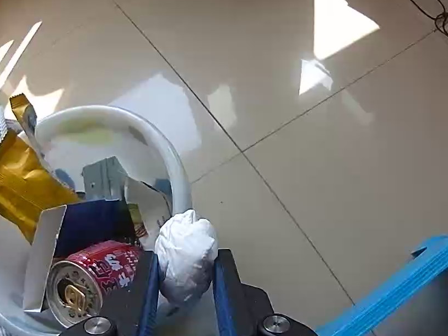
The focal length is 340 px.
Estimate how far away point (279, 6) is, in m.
0.725
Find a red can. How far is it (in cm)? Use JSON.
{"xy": [91, 281], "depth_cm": 19.5}
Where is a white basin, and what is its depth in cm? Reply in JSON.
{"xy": [173, 166], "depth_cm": 22.3}
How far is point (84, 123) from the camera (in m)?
0.277
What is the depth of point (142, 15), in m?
0.810
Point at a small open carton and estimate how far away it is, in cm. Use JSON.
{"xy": [44, 261], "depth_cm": 21.7}
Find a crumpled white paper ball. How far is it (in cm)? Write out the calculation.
Location: (187, 256)
Edges: (181, 213), (194, 299)
Size in pixels = sqrt((194 - 181)**2 + (299 - 213)**2) = 87 px
True size ~ 3.4 cm
Depth = focal length * true size / size in pixels = 340 * 3.4 / 87 = 13.3 cm
